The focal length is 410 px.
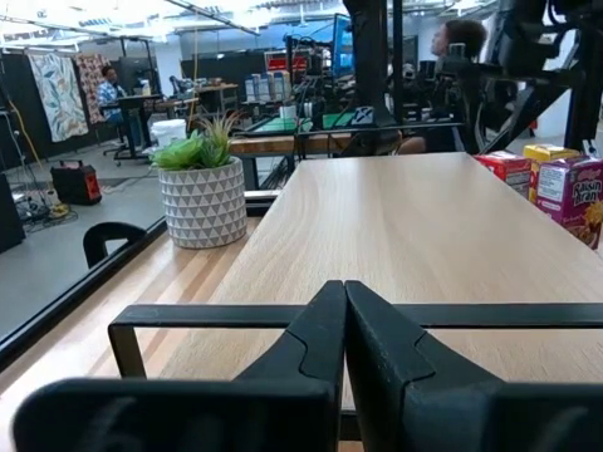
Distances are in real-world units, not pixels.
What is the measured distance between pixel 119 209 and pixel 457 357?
4.592m

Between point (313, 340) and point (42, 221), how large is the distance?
471.6cm

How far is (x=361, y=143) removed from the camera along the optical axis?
0.716 metres

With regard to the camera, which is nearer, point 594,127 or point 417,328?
point 417,328

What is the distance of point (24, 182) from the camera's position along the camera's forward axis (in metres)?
4.699

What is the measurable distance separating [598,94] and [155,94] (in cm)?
519.9

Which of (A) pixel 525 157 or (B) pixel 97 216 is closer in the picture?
(A) pixel 525 157

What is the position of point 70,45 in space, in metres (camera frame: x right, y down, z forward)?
(-2.716, -2.125, 4.831)

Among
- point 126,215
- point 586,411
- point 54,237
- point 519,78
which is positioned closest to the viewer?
point 586,411

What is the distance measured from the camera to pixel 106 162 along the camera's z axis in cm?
612.7

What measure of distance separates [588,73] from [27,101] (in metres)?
5.393

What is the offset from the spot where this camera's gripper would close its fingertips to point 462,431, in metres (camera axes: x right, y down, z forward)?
(0.005, 0.002, -0.067)

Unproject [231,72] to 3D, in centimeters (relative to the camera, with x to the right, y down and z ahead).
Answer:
(-82.5, -182.8, 485.9)

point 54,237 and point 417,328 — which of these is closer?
point 417,328

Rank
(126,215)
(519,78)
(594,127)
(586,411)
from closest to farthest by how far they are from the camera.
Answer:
(586,411) < (519,78) < (594,127) < (126,215)

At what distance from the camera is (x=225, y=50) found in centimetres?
480.5

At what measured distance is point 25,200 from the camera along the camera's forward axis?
423.6cm

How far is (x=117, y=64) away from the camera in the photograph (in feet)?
16.358

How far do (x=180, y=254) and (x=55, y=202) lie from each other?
4692mm

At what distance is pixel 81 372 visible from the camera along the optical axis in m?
0.389

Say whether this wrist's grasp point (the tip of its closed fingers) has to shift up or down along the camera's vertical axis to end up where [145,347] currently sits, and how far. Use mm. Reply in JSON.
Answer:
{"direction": "down", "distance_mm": 103}

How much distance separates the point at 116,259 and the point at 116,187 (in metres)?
5.043

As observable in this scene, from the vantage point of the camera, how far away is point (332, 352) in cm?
6.6

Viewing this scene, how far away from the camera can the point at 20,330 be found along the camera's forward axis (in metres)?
0.433

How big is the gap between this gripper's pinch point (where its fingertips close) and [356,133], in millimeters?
639

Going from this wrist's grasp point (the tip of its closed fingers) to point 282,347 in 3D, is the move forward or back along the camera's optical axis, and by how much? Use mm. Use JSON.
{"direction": "back", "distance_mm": 41}

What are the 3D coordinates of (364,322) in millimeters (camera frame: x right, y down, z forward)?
(13, 19, 80)
